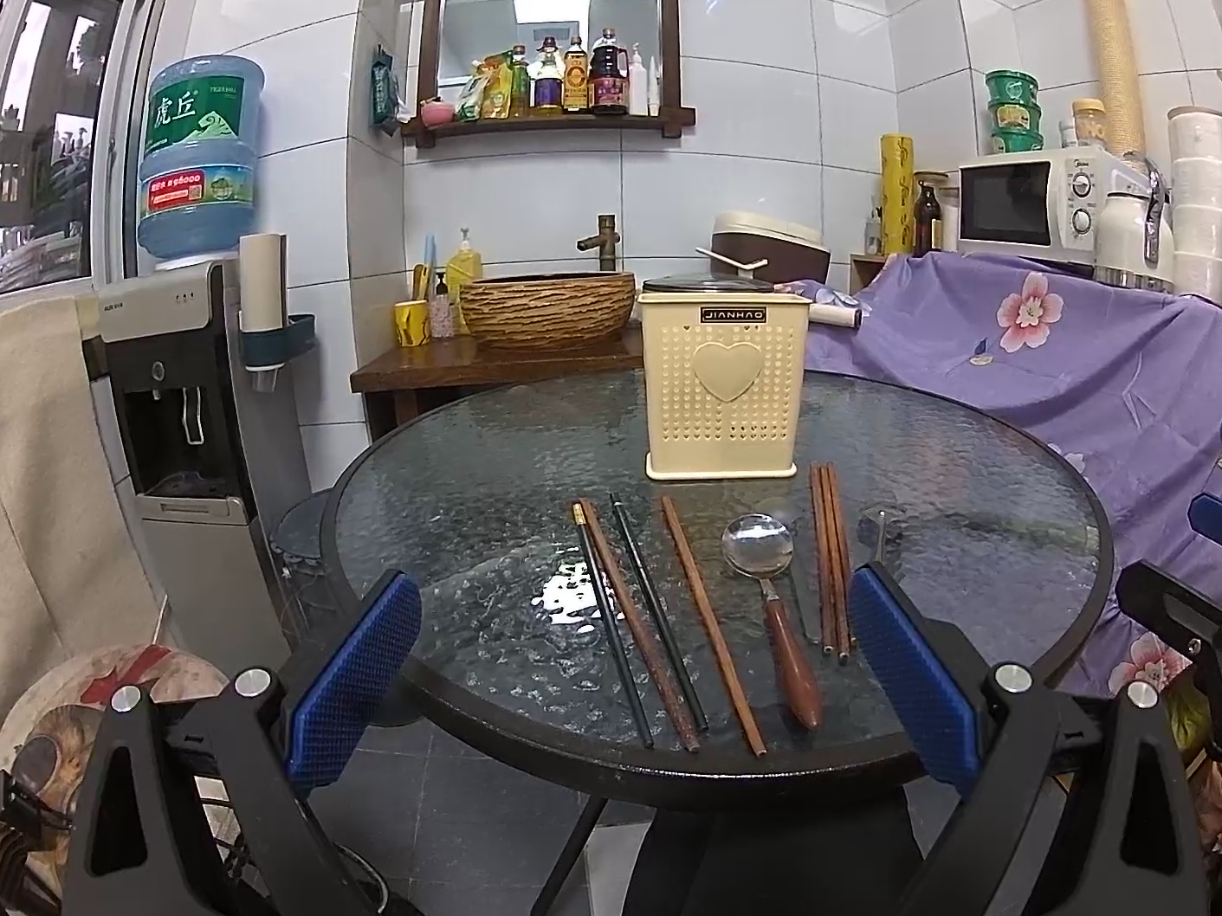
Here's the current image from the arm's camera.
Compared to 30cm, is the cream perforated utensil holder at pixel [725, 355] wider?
nope
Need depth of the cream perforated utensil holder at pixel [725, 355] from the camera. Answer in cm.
~42.4cm
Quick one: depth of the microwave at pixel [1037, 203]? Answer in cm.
~81.3cm
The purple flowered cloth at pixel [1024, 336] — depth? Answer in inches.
~31.1in
